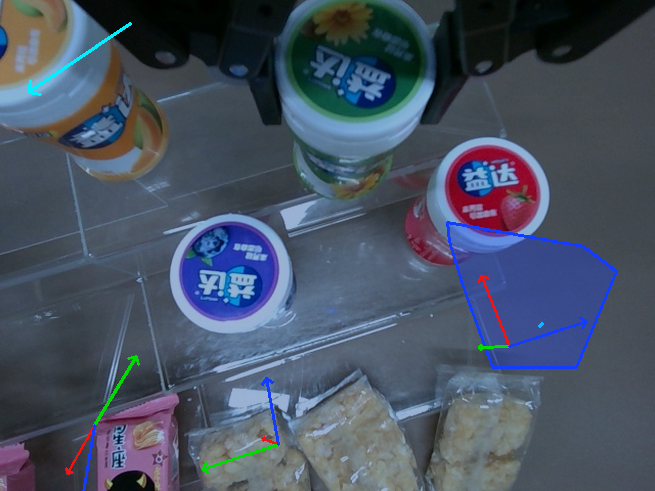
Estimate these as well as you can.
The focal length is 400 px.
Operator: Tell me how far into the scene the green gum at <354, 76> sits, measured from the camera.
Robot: 12.6 centimetres
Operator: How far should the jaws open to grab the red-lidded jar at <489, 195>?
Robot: 5.2 centimetres
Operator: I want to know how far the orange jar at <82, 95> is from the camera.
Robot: 13.7 centimetres
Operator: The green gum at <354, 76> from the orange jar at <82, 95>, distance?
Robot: 9.5 centimetres
